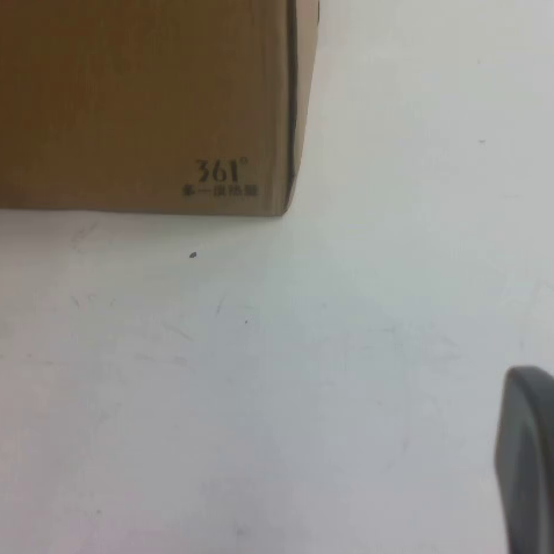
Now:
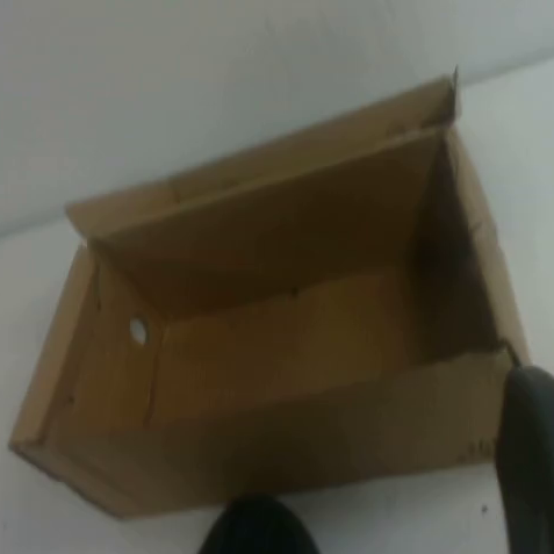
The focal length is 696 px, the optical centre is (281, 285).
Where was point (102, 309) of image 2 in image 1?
out of view
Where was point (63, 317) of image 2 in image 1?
out of view
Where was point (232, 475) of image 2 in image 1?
out of view
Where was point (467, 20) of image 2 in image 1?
out of view
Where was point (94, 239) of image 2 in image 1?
out of view
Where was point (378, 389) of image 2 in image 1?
out of view
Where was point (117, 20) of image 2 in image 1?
out of view
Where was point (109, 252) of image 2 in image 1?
out of view
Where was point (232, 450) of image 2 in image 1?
out of view
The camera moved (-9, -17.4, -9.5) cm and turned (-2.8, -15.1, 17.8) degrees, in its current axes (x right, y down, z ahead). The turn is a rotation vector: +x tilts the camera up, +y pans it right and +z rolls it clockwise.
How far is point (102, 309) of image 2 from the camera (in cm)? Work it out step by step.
Match in image 1: out of view, so can't triangulate
Estimated depth ≈ 58.0 cm
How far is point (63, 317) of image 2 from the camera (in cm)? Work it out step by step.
Match in image 1: out of view, so can't triangulate
Estimated depth ≈ 54.7 cm
